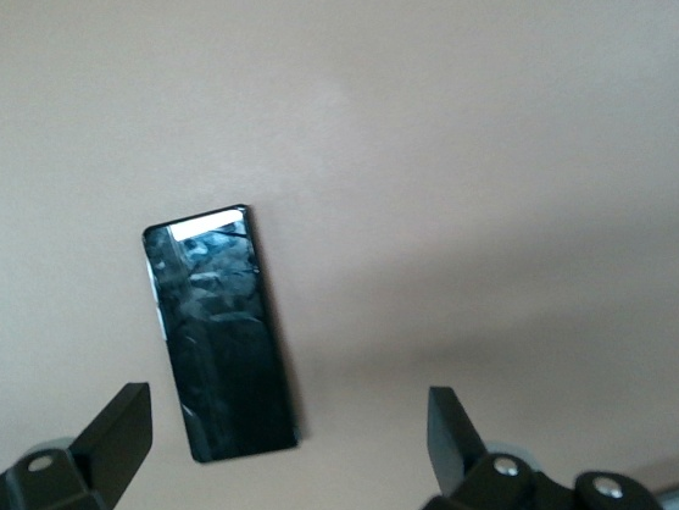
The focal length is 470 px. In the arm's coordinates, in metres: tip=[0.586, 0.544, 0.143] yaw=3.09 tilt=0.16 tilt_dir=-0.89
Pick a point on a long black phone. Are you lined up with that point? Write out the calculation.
Long black phone: at (221, 332)
Going straight down, the gripper lands at: (330, 319)
Gap right in the image ≈ -0.070 m
Gap up in the image ≈ -0.007 m
Image right, in the arm's axes = (cos(yaw), sin(yaw)) = (cos(3.09), sin(3.09)) = (-0.999, 0.052)
Image up, in the arm's axes = (-sin(yaw), cos(yaw)) = (-0.052, -0.999)
Move = gap right × image right + gap up × image up = -0.070 × (-0.999, 0.052) + (-0.007) × (-0.052, -0.999) = (0.070, 0.003) m
Target = tip + move = (0.586, 0.544) + (0.070, 0.003) = (0.656, 0.547) m
Distance to move = √(0.070² + 0.003²) = 0.070 m
Lined up (within 0.02 m)? 0.070 ≥ 0.02, so no
